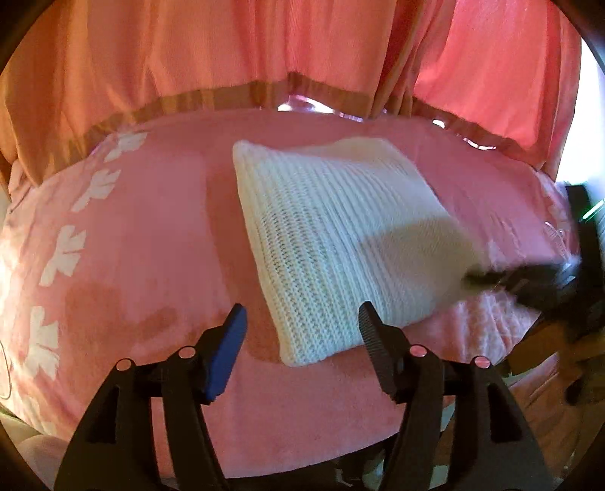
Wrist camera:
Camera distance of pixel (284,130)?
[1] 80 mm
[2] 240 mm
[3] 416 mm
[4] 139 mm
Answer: 3
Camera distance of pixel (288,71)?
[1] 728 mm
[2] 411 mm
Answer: 2
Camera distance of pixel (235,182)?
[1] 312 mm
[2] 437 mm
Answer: 1
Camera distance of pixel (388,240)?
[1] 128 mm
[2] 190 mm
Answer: 2
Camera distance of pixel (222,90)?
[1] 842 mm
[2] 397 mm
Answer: 2
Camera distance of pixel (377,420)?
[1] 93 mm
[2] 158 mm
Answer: 2
